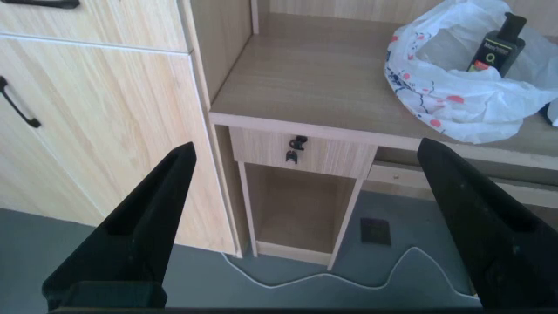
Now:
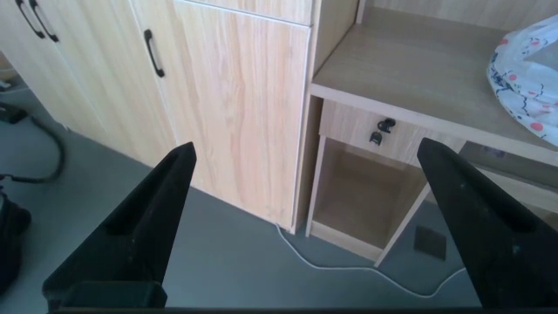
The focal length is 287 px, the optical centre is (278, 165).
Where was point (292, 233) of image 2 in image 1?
[239, 257]
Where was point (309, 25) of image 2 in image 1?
[187, 52]
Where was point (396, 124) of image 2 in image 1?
[308, 140]
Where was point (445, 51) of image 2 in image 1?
[346, 51]
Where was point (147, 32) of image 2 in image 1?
[0, 80]
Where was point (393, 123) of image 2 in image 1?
[305, 139]
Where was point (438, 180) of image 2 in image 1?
on the gripper
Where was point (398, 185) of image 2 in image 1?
[334, 183]
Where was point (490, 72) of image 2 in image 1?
[387, 72]
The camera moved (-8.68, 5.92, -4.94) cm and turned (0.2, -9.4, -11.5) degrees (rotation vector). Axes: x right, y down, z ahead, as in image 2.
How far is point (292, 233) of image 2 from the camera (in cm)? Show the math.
Match in image 1: (239, 257)
Lens distortion: small
With the camera's turn undone = (239, 257) rotated by (-0.2, 9.4, 11.5) degrees = (269, 252)
Parallax in x = 269 - 292 = -23 px
Pixels from centre = 269 - 278 = -9 px
Depth = (focal length × move right - pixels from centre × move ahead) / parallax = (287 × (-8.68) - (-9) × (-4.94)) / (-23) = (-2491.16 - 44.46) / (-23) = -2535.62 / (-23) = 110.2 cm
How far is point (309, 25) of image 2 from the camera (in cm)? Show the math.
Match in image 1: (187, 52)
Lens distortion: small
With the camera's turn undone = (187, 52) rotated by (-0.2, 9.4, 11.5) degrees = (260, 46)
Parallax in x = 260 - 309 = -49 px
Pixels from centre = 260 - 278 = -18 px
Depth = (focal length × move right - pixels from centre × move ahead) / parallax = (287 × (-8.68) - (-18) × (-4.94)) / (-49) = (-2491.16 - 88.92) / (-49) = -2580.08 / (-49) = 52.7 cm
